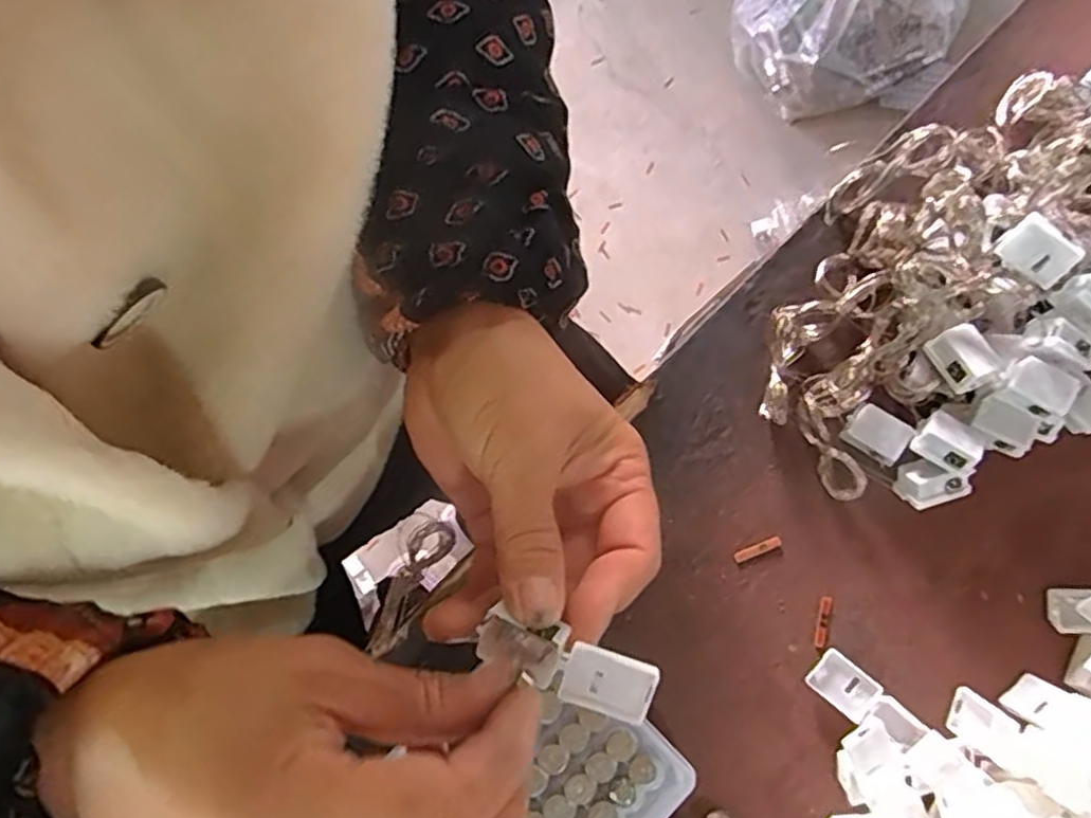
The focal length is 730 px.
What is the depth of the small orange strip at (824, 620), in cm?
32.6
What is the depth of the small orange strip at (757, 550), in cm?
32.9
